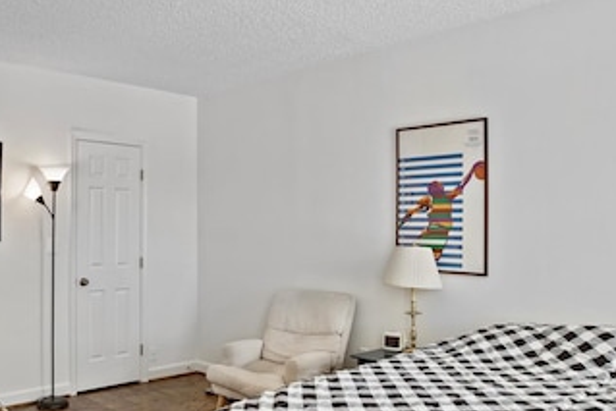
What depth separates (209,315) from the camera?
544 centimetres

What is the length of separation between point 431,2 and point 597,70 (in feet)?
2.95

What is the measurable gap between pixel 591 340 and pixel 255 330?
8.89ft

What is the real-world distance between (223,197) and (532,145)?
269cm

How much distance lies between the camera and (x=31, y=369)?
4408mm

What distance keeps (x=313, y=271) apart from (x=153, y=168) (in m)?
1.71

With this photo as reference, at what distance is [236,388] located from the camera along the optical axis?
384cm

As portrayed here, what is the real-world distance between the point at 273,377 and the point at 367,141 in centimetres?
169

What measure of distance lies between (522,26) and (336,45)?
1139 mm

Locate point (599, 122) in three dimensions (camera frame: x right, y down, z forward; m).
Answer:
(1.45, -0.41, 3.28)

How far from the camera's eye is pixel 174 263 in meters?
5.40

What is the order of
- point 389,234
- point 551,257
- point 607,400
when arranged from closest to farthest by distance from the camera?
point 607,400 → point 551,257 → point 389,234

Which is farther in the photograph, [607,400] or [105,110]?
[105,110]

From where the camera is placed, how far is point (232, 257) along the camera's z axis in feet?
17.2

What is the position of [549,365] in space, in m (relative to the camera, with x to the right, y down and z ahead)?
(1.11, 0.75, 2.96)

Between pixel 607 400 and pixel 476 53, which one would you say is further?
pixel 476 53

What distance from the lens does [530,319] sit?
3.47 m

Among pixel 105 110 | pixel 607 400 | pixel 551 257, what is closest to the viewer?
pixel 607 400

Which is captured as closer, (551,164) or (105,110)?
(551,164)

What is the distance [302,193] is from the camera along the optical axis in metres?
4.70

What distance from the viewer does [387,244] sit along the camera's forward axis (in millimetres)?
4159

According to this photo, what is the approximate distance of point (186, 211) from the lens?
552 cm

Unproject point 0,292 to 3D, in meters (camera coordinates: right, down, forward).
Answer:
(-2.21, 0.63, 4.26)
